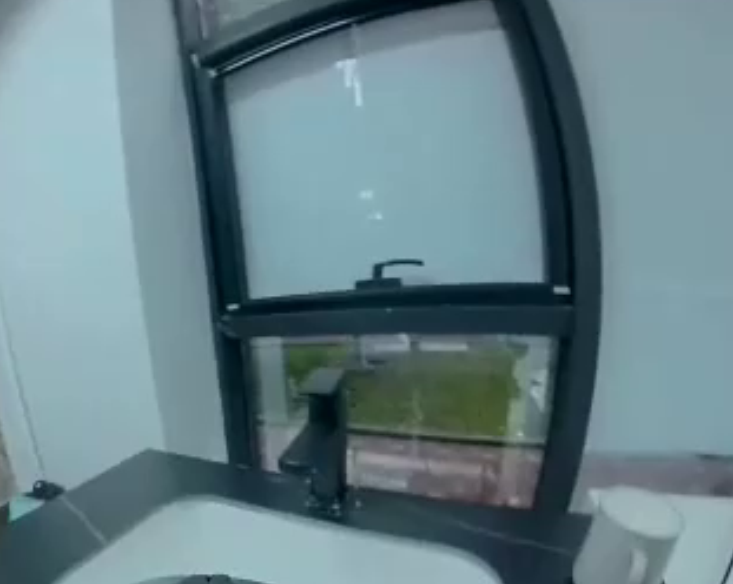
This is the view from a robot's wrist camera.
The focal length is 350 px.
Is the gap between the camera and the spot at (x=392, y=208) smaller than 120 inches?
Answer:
yes
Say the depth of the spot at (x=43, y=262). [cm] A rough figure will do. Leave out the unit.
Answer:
133
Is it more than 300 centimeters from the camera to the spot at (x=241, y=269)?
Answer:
no
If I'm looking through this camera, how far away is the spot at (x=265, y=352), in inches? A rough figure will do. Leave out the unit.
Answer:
56
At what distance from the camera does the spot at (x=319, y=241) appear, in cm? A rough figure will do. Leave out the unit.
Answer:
142
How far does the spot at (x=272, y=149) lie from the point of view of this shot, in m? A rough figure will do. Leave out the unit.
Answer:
1.44
